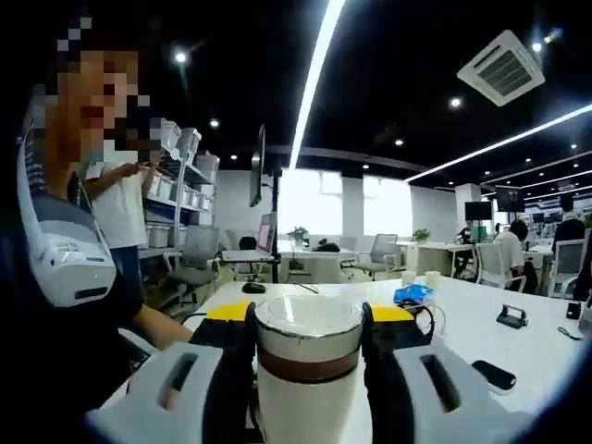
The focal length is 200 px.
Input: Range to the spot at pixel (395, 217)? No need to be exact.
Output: 496cm from the camera.
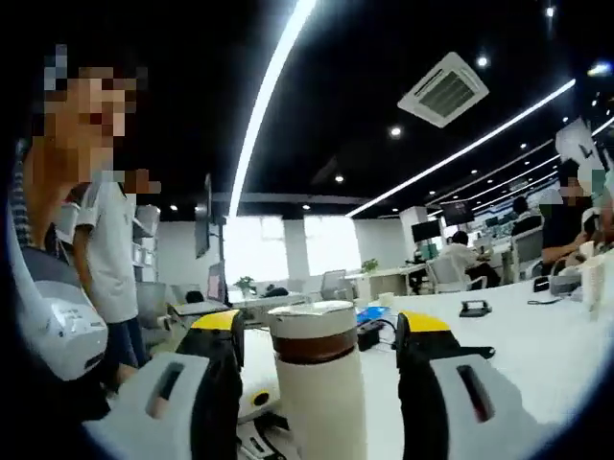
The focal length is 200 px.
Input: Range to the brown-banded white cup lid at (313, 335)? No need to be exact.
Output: 10cm from the camera.
